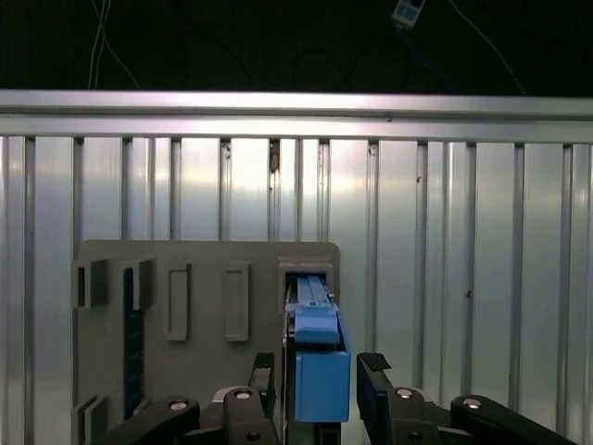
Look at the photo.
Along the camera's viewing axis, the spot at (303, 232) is 30 cm out.
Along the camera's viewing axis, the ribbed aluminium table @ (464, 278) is 30 cm out.
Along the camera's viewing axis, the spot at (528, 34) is 112 cm out.
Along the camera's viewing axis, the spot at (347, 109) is 30 cm out.
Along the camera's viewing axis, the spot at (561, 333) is 30 cm out.
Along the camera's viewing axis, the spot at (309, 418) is 14 cm out.
